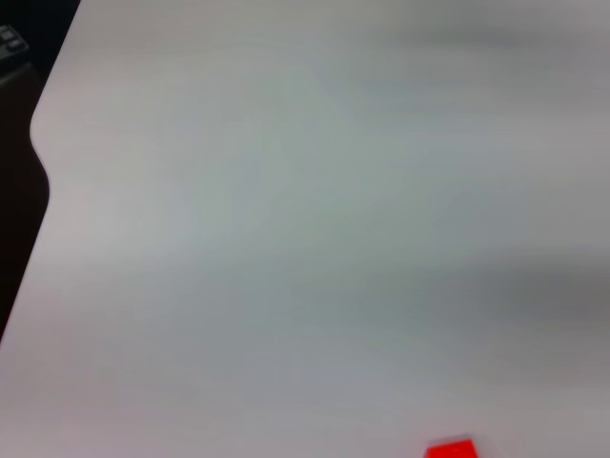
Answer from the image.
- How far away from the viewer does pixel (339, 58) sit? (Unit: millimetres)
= 330
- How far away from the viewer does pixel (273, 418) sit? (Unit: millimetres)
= 208
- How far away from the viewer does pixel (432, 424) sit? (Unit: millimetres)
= 206
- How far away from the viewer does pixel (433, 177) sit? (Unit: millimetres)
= 276
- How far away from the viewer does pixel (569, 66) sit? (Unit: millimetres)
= 322
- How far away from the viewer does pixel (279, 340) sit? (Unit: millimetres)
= 227
